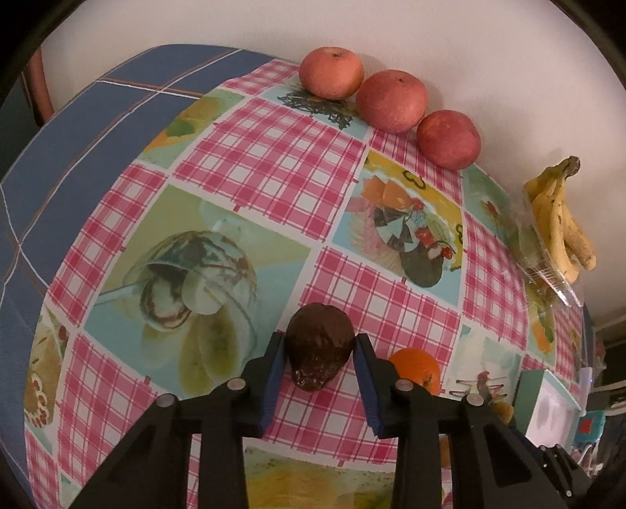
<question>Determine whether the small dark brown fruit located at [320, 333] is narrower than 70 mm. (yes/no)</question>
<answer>Yes.</answer>
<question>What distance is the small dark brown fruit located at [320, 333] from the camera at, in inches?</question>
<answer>Approx. 4.0 in.</answer>
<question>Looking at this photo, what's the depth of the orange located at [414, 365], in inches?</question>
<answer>Approx. 4.6 in.</answer>
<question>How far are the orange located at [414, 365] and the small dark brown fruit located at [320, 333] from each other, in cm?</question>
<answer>Approx. 5.7 cm.</answer>
